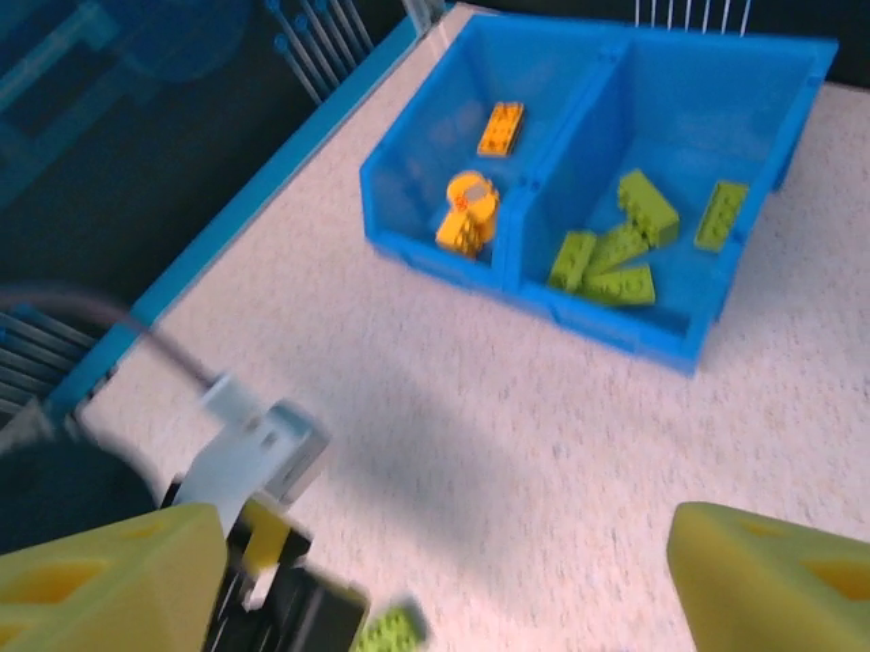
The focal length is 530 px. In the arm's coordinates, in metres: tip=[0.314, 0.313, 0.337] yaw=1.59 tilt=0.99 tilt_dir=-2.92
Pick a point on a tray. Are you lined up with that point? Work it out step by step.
Tray: pixel (598, 319)
Going straight down, the gripper lands at: (585, 596)
Gap right in the picture ≈ 0.038 m
Gap up in the picture ≈ 0.182 m
Picture right, in the arm's axes = (cos(yaw), sin(yaw)) = (cos(1.59), sin(1.59)) = (-0.019, 1.000)
Picture up, in the arm's axes = (-sin(yaw), cos(yaw)) = (-1.000, -0.019)
Move = gap right × picture right + gap up × picture up = 0.038 × (-0.019, 1.000) + 0.182 × (-1.000, -0.019) = (-0.183, 0.035) m
New position = tip + move = (0.314, 0.313) + (-0.183, 0.035) = (0.131, 0.348) m
Distance to move = √((-0.183)² + 0.035²) = 0.186 m
Lined up (within 0.02 m)? 0.186 ≥ 0.02, so no
